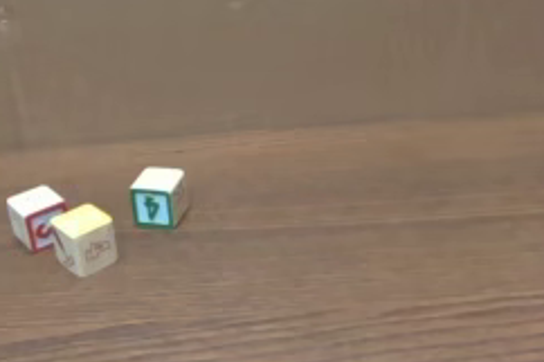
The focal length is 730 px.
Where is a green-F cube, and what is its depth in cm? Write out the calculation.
Position in the image: (160, 187)
Edges: (160, 169), (160, 228)
Size in the image = 228 - 169 = 59 px
True size: about 3.9 cm
Distance from the camera = focal length * true size / size in the image = 730 * 3.9 / 59 = 48.3 cm
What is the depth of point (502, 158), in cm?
55.6
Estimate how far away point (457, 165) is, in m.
0.55
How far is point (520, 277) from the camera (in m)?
0.42
